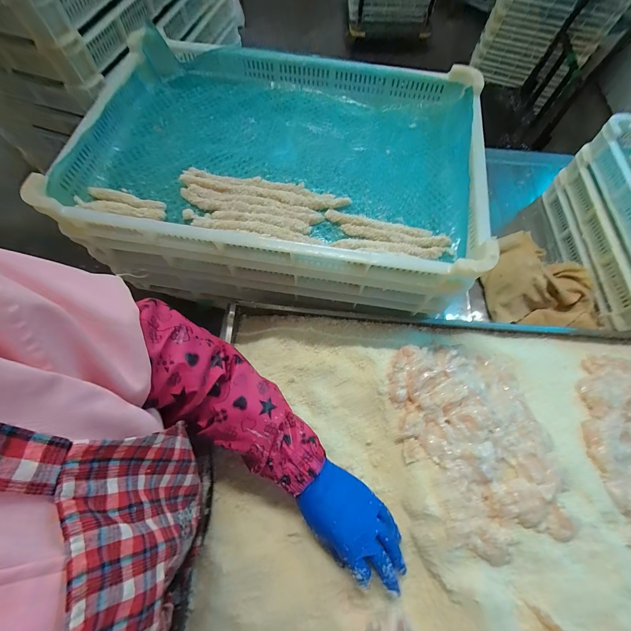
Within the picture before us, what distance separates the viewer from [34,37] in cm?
48.3

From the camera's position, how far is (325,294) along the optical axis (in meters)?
0.459

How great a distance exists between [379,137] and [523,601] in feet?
2.076

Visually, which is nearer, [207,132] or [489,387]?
[489,387]

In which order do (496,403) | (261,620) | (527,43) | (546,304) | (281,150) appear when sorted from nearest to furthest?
(261,620), (496,403), (281,150), (546,304), (527,43)

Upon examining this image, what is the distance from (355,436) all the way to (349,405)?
0.042 meters

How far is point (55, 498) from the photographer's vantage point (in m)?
0.161

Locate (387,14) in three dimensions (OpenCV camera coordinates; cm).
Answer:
(46.9, -195.5, 190.2)

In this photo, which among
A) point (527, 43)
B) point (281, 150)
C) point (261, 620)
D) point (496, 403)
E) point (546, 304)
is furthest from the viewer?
point (527, 43)

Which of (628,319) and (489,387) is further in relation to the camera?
(628,319)

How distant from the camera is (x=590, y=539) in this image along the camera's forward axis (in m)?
0.327

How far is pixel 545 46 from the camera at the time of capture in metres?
1.629

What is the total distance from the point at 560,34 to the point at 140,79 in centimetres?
221.0

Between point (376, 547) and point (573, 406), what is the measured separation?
33.8cm

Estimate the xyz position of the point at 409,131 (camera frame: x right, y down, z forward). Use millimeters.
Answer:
(156, -307, 489)

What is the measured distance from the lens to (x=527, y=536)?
1.091 ft

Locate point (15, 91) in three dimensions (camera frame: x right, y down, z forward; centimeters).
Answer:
(-60.4, -45.2, 59.1)

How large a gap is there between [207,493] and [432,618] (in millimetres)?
291

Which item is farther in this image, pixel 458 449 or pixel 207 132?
pixel 207 132

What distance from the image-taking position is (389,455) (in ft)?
1.282

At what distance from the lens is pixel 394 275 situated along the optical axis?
15.40 inches

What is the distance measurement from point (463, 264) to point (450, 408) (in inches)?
7.38

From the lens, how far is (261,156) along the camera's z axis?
1.521 ft
